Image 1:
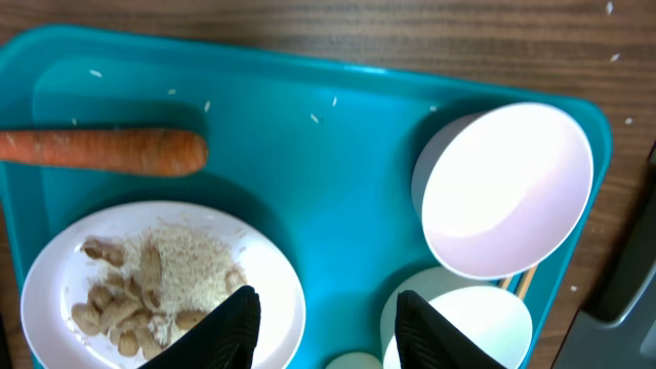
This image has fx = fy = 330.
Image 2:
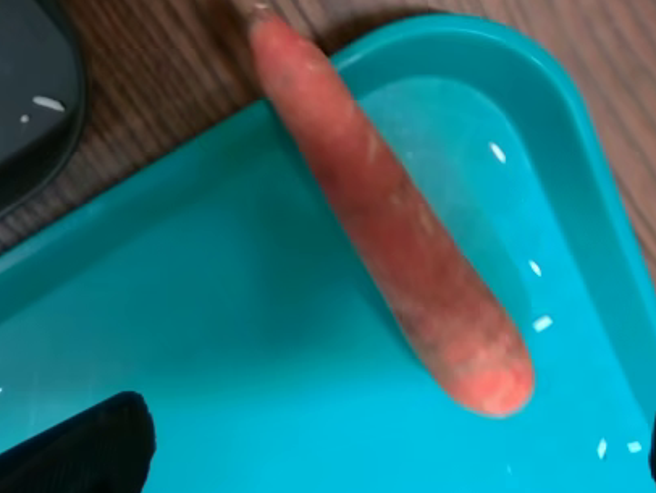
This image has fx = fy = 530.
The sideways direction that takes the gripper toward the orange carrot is right.
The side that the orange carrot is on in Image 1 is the left.
